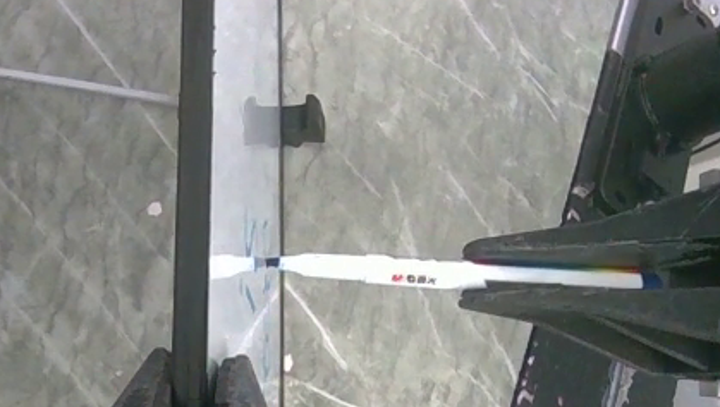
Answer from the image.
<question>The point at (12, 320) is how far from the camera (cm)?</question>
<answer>27.9 centimetres.</answer>
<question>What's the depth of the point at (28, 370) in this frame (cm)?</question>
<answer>27.7 centimetres.</answer>
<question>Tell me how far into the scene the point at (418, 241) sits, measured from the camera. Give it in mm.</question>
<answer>409 millimetres.</answer>
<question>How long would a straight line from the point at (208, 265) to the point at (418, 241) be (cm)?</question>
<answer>29.6 centimetres.</answer>
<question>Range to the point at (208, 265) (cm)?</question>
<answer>11.8 centimetres.</answer>
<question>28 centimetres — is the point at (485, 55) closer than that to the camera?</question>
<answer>No.</answer>
